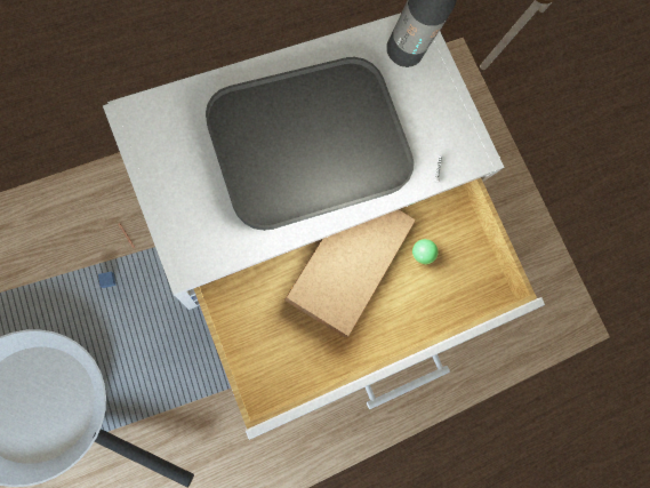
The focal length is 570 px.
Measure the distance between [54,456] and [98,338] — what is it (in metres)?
0.197

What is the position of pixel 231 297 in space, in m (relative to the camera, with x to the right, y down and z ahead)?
(-0.140, 0.080, 0.853)

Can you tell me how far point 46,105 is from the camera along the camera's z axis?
1.922m

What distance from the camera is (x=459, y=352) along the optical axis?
1079 mm

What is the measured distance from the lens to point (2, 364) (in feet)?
3.121

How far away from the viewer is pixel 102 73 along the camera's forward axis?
6.470ft

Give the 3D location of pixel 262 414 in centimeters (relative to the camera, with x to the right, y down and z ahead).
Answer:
(-8.7, 23.7, 79.9)

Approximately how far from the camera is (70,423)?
3.117 ft

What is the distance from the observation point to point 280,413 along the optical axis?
2.575 ft

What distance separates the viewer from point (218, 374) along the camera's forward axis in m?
1.005

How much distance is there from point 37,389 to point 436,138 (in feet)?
2.519

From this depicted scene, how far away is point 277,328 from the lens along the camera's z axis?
85.4 cm

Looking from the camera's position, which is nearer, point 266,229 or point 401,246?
point 266,229

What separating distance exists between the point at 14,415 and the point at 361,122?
2.410 feet

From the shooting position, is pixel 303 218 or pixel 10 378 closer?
pixel 303 218

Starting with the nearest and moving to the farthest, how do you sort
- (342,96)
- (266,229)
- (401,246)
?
(266,229)
(342,96)
(401,246)

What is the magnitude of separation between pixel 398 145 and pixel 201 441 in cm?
59.5
